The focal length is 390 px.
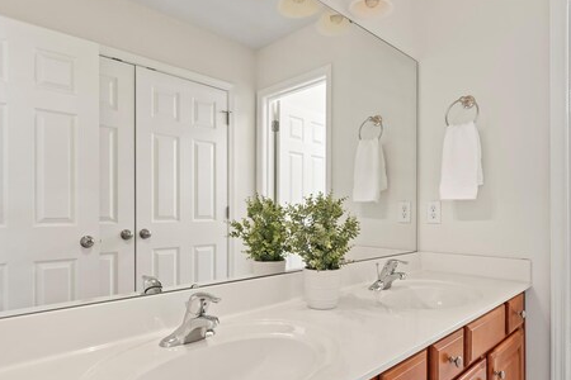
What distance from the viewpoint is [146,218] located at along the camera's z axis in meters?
1.05

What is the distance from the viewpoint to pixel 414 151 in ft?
6.70

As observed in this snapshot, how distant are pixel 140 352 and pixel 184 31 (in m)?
0.86

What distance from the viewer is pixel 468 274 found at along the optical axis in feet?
5.86

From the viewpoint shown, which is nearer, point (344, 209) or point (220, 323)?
point (220, 323)

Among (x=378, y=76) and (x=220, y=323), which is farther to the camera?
(x=378, y=76)

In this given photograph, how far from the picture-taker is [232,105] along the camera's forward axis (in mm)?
1255

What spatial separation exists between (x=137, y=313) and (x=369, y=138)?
1275 millimetres

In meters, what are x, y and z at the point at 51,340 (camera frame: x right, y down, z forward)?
(-0.49, 0.32, 0.83)

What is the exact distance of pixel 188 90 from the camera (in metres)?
1.16

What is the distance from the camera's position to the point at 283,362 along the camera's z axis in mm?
926

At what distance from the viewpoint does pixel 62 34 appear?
3.06 ft

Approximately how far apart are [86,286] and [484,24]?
1944 millimetres

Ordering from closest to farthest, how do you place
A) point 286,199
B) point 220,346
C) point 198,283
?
point 220,346 → point 198,283 → point 286,199

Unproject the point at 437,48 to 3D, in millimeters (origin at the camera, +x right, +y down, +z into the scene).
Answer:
(781, -720, 1997)

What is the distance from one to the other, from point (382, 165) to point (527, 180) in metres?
0.64

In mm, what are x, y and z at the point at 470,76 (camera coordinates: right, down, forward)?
(893, -543, 1858)

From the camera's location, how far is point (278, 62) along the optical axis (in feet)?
4.56

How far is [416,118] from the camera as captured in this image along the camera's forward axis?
6.76 feet

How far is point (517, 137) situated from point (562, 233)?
460 millimetres

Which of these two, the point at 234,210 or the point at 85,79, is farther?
the point at 234,210

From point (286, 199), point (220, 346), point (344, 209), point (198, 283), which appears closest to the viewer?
point (220, 346)

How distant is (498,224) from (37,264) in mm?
1743
